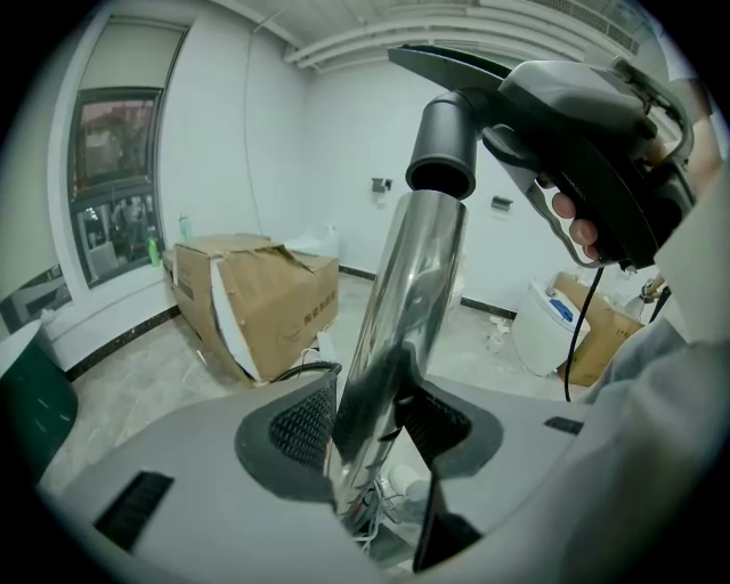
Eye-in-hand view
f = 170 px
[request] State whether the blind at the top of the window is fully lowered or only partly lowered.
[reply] Only partly lowered
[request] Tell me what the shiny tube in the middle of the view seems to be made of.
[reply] It seems to be made of polished metal.
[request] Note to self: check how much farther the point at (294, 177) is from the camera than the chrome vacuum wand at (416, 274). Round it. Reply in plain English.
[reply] Depth difference is 162 centimetres.
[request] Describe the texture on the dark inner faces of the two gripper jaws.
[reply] They have a bumpy, grid-like texture.
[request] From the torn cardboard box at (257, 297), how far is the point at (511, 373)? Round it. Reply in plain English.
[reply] approx 156 centimetres
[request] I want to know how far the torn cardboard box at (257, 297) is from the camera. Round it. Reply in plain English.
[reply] 57 centimetres.
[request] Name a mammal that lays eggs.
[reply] The platypus is a mammal that lays eggs.
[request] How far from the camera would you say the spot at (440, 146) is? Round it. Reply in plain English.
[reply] Close to 6 centimetres.
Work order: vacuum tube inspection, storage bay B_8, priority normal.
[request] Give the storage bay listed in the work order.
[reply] B_8
